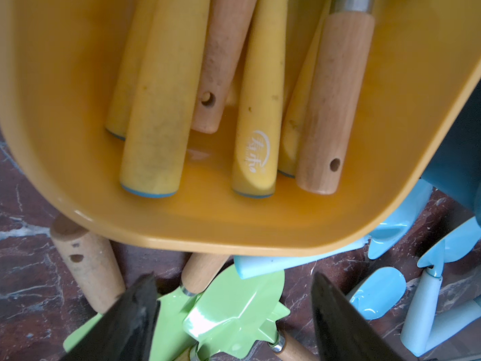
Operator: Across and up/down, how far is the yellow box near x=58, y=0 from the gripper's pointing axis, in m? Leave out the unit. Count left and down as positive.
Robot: (0.053, -0.097)
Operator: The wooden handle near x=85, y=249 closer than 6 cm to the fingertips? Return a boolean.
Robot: False
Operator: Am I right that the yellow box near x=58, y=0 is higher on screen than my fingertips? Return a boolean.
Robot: True
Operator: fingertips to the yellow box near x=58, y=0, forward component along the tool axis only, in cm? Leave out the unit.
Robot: 2.0
